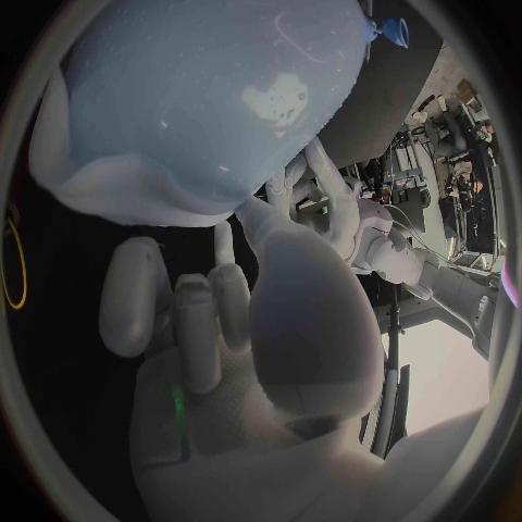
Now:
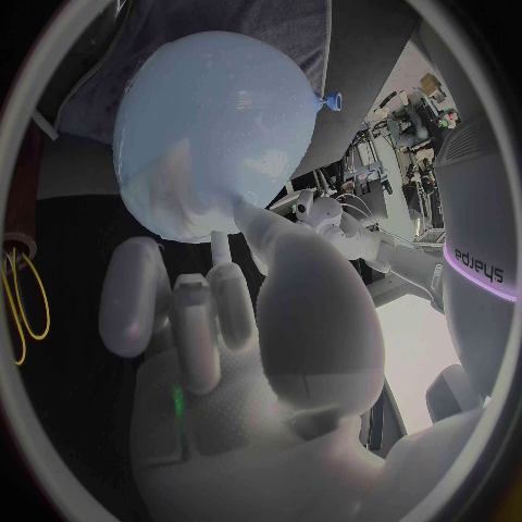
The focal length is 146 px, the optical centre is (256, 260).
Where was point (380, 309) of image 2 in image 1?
[405, 331]
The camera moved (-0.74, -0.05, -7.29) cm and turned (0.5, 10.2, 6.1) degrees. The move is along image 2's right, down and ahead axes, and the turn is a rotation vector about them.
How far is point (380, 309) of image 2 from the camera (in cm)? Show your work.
In image 1: (405, 331)
Lens distortion: too large to triangulate
Depth by eye ~ 200.0 cm
